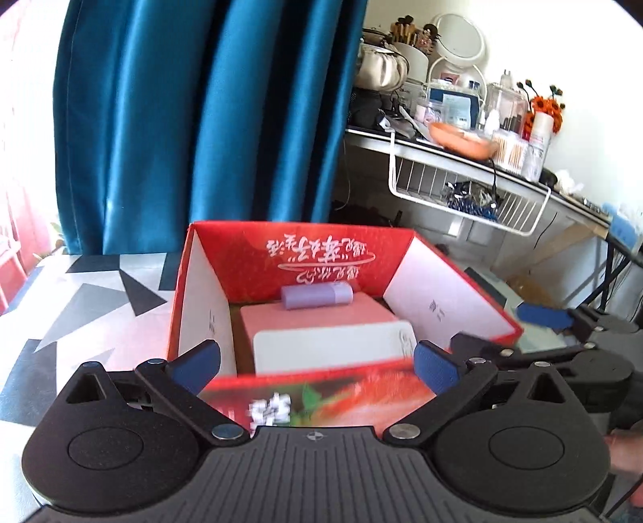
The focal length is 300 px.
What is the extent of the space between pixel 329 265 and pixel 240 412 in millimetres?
258

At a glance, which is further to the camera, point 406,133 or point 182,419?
point 406,133

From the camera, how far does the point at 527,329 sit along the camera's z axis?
464 millimetres

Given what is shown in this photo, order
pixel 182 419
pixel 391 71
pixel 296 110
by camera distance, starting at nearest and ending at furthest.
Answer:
1. pixel 182 419
2. pixel 296 110
3. pixel 391 71

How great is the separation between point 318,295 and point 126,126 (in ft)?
1.154

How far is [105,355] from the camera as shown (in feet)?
0.934

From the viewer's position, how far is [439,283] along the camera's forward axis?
0.359 metres

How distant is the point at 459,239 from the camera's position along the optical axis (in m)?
1.116

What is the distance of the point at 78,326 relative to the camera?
30.6cm

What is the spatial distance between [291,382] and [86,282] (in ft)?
1.380

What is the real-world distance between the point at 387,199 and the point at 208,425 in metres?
1.106

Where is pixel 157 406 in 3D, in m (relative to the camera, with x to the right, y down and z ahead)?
(-0.046, 0.039, 0.072)

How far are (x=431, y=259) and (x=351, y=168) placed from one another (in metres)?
0.758

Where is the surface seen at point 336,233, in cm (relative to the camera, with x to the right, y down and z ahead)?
(2.6, -4.9, 38.3)

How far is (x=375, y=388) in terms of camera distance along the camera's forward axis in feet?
0.646

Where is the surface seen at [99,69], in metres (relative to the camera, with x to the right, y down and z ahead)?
(-0.303, -0.282, 0.262)

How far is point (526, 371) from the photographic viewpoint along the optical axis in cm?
7.9

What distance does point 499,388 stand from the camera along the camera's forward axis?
0.079 metres

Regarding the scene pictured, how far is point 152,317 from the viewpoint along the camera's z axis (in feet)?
1.179

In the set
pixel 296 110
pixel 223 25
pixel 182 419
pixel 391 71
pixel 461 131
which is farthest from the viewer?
pixel 461 131

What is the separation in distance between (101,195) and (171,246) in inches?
6.44

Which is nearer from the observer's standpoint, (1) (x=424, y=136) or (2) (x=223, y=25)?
(2) (x=223, y=25)
